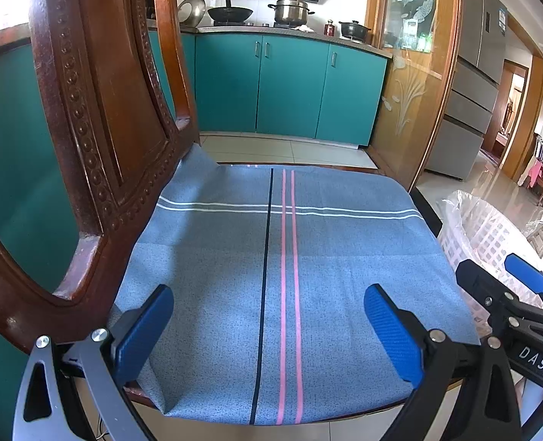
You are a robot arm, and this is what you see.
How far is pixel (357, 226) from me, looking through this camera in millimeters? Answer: Depth: 319 millimetres.
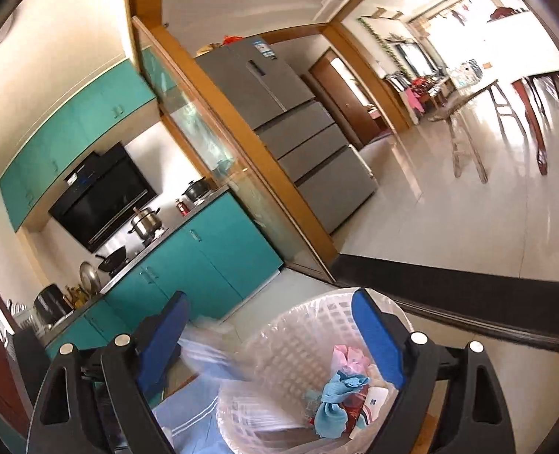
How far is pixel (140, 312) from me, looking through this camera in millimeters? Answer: Depth: 1345 millimetres.
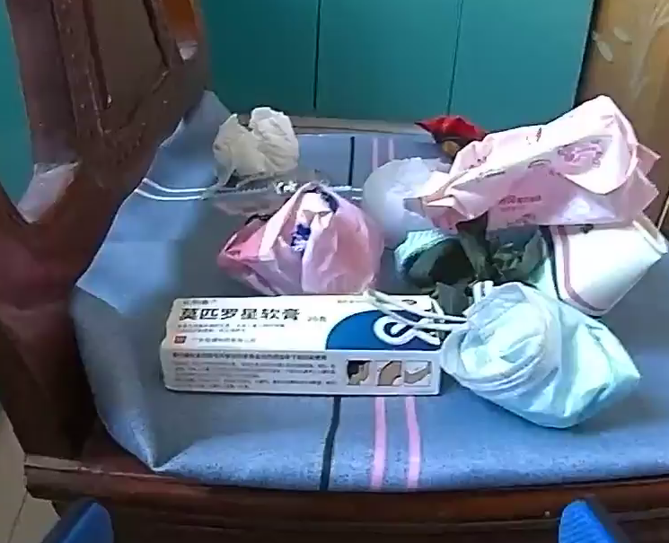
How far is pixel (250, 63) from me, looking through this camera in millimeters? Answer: Depth: 1607 millimetres.
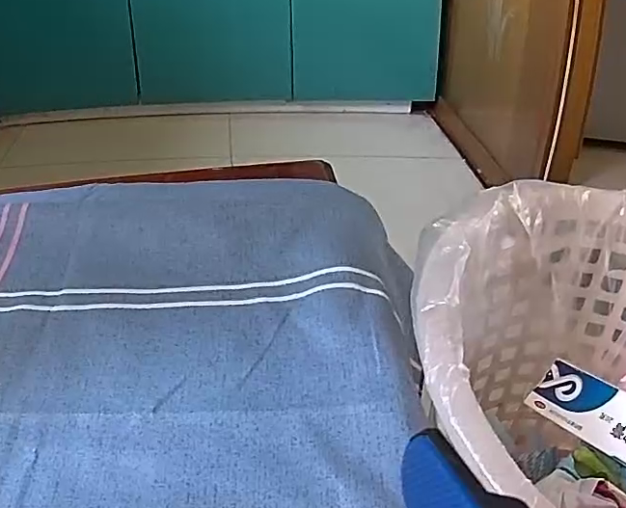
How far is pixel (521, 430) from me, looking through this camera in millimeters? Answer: Depth: 407 millimetres.
